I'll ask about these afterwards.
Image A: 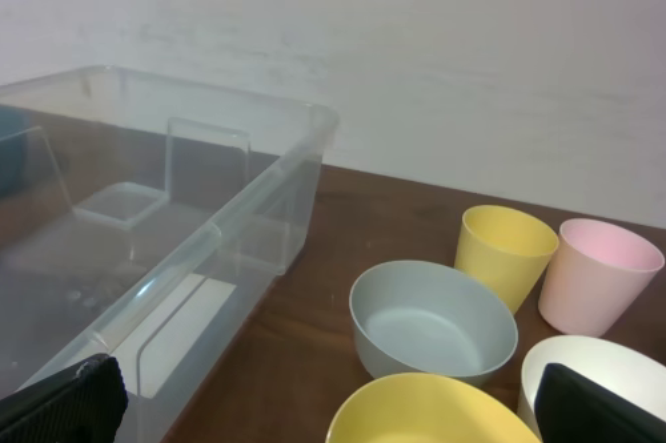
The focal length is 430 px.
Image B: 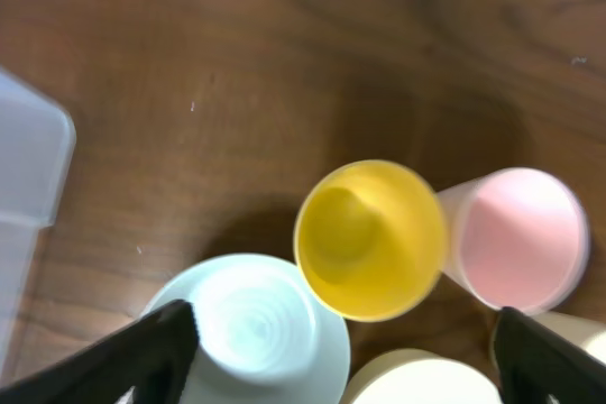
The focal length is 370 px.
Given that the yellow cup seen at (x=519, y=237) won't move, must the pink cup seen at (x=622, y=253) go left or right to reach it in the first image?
left
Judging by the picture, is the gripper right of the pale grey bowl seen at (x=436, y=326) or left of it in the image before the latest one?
left
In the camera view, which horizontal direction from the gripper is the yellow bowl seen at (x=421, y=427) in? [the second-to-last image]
right
